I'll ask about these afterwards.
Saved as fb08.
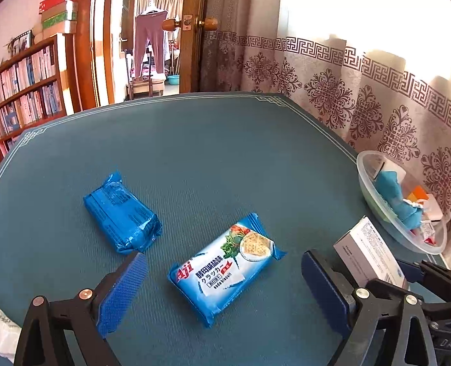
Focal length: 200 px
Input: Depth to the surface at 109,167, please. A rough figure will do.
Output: Measured from the camera, the surface at 109,167 is 0.24 m away.
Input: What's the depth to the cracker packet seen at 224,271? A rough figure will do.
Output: The cracker packet seen at 224,271 has a depth from the camera of 0.13 m.
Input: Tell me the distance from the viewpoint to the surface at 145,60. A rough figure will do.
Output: Seen from the camera, the surface at 145,60 lies at a depth of 2.08 m.
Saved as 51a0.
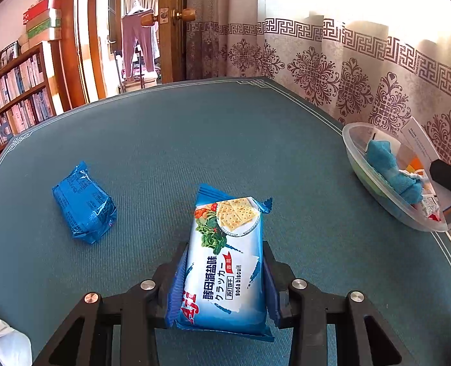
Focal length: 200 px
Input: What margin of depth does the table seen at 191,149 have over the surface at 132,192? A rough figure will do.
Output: Relative to the surface at 132,192, the table seen at 191,149 is further back by 0.06 m.
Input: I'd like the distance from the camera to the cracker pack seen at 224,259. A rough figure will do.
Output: The range from the camera to the cracker pack seen at 224,259 is 0.10 m.
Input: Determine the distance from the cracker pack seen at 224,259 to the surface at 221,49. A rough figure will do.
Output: The real-world distance between the cracker pack seen at 224,259 and the surface at 221,49 is approximately 0.89 m.
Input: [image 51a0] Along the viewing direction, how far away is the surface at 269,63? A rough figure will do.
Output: The depth of the surface at 269,63 is 0.48 m.
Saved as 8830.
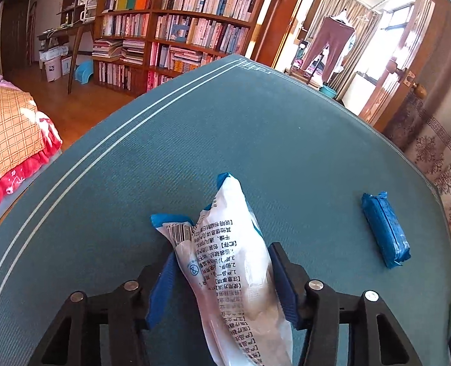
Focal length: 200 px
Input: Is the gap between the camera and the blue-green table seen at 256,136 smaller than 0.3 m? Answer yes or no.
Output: Yes
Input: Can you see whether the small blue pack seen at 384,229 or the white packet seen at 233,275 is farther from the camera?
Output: Checking the small blue pack seen at 384,229 against the white packet seen at 233,275, the farther from the camera turns out to be the small blue pack.
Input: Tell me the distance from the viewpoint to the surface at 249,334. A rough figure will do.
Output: The surface at 249,334 sits 0.07 m from the camera.
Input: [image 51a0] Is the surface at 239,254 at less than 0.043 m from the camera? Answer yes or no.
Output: No
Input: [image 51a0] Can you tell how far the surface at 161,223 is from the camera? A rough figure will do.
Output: The distance from the camera to the surface at 161,223 is 0.16 m.
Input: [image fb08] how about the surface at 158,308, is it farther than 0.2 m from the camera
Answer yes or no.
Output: No
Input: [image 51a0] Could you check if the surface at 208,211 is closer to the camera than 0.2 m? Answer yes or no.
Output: Yes
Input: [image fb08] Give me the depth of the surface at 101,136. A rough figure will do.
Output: The depth of the surface at 101,136 is 0.29 m.
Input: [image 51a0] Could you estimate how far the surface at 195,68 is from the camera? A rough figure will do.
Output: Seen from the camera, the surface at 195,68 lies at a depth of 0.80 m.
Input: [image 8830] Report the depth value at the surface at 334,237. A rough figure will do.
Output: By my estimate, the surface at 334,237 is 0.16 m from the camera.
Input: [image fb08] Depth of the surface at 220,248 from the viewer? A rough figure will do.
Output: The estimated depth of the surface at 220,248 from the camera is 0.14 m.
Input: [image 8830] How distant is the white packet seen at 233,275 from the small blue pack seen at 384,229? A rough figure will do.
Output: From the small blue pack seen at 384,229 to the white packet seen at 233,275 it is 0.19 m.
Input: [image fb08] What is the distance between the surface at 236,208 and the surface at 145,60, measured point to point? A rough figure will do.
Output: The segment joining the surface at 236,208 and the surface at 145,60 has a length of 2.70 m.
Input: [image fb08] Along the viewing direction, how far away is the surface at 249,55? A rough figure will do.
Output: The range from the camera to the surface at 249,55 is 0.68 m.
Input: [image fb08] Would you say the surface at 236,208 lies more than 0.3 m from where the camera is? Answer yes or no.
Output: No
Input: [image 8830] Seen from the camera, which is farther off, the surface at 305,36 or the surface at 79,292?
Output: Seen from the camera, of the surface at 305,36 and the surface at 79,292 the further one is the surface at 305,36.
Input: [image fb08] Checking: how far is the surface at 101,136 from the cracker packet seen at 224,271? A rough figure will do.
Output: The vector from the surface at 101,136 to the cracker packet seen at 224,271 has a length of 0.30 m.
